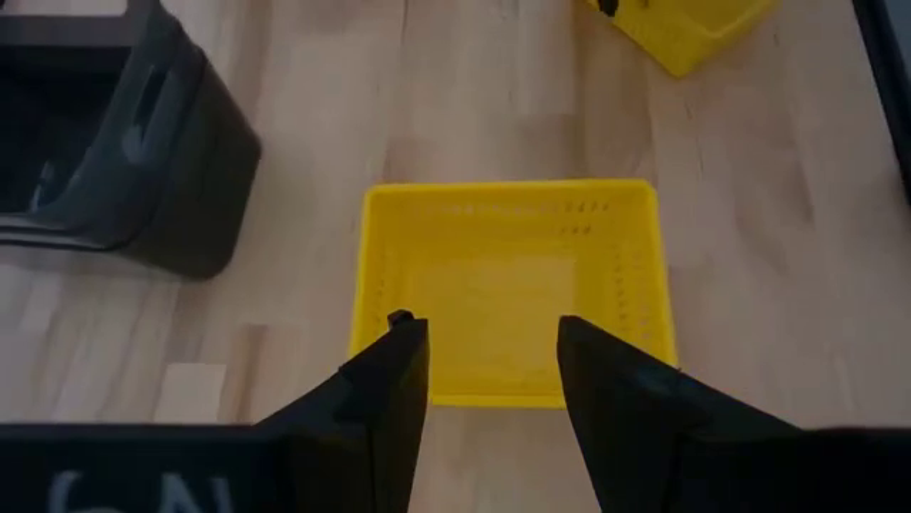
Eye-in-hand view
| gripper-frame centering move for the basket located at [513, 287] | 0.02 m right and 0.06 m down |
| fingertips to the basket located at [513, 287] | 0.19 m |
